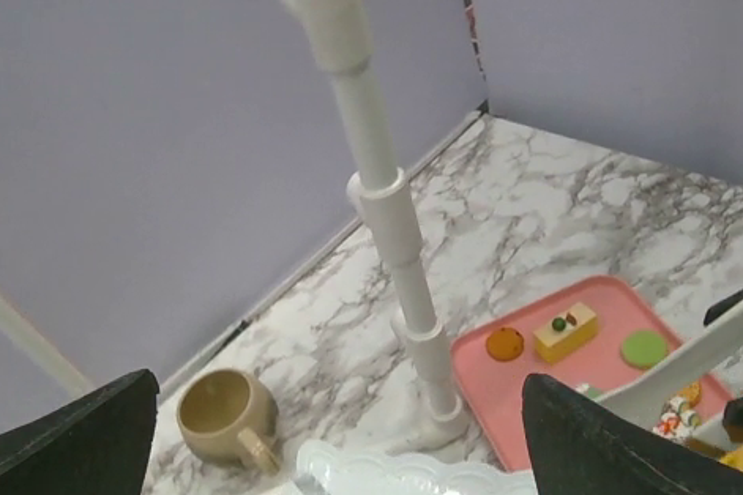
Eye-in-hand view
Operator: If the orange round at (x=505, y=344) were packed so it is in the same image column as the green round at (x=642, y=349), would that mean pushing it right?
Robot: Yes
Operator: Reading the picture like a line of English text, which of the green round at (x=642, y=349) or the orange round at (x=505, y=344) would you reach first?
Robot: The orange round
